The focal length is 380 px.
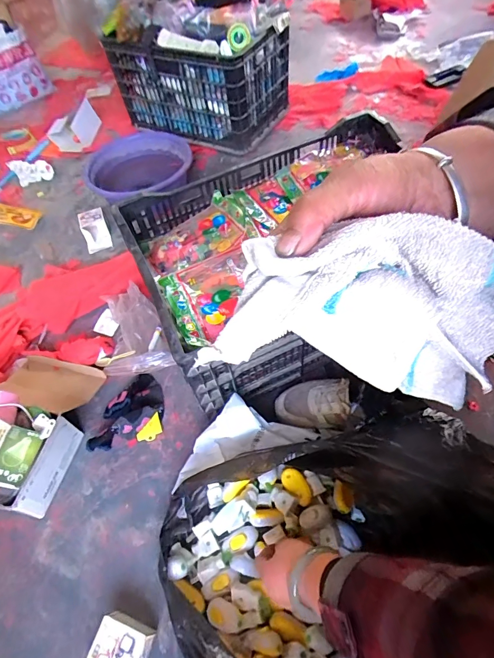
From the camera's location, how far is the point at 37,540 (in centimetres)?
61.6

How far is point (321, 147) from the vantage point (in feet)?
2.70

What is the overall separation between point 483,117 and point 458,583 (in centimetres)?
30.7

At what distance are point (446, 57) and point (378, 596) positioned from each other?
5.698 feet

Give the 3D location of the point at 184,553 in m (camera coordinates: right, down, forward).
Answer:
(-0.094, 0.337, 0.562)

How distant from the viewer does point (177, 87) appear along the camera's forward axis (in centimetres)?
114.5

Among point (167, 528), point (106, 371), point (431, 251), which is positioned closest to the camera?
point (431, 251)

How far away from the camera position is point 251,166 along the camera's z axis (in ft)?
2.61

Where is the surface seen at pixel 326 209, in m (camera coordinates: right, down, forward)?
(0.040, -0.061, 0.190)

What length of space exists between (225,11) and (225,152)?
346 mm

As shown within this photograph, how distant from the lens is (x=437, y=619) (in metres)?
0.23

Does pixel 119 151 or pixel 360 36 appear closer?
pixel 119 151

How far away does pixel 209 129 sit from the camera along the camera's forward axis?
1.20 metres

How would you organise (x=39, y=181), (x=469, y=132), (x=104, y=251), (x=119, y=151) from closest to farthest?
(x=469, y=132), (x=104, y=251), (x=119, y=151), (x=39, y=181)

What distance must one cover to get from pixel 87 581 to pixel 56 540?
85 millimetres

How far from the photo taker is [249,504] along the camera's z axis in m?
0.58

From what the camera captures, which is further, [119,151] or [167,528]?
[119,151]

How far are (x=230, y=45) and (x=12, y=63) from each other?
3.814ft

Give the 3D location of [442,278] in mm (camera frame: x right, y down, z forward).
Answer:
(95, -25, 183)

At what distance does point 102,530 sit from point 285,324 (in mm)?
602

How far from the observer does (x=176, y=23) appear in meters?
1.05

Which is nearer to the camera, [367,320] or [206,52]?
[367,320]

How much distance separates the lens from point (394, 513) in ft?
1.58
